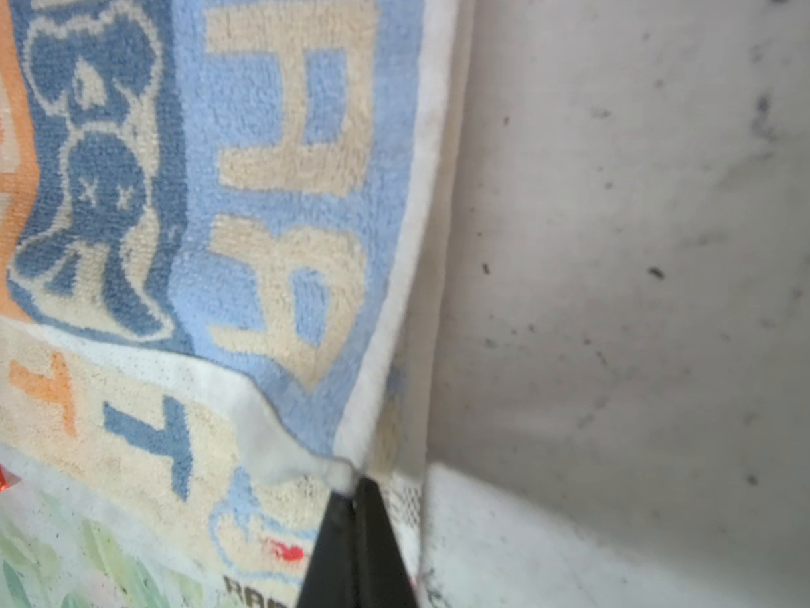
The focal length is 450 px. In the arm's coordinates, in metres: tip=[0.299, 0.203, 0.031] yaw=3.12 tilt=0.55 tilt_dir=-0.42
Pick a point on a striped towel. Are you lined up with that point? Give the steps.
Striped towel: pixel (156, 118)
Where the gripper would land: (376, 466)
Error right in the picture ≈ -0.054 m
Error up in the picture ≈ 0.074 m
Picture right, in the arm's axes = (cos(yaw), sin(yaw)) = (cos(3.12), sin(3.12)) = (-1.000, 0.022)
Picture up, in the arm's axes = (-sin(yaw), cos(yaw)) = (-0.022, -1.000)
Move = error right × picture right + error up × picture up = -0.054 × (-1.000, 0.022) + 0.074 × (-0.022, -1.000) = (0.052, -0.075) m
New position = tip + move = (0.299, 0.203) + (0.052, -0.075) = (0.351, 0.128) m
Length of the move = √(0.052² + (-0.075)²) = 0.091 m
Lined up (within 0.02 m)? 0.091 ≥ 0.02, so no
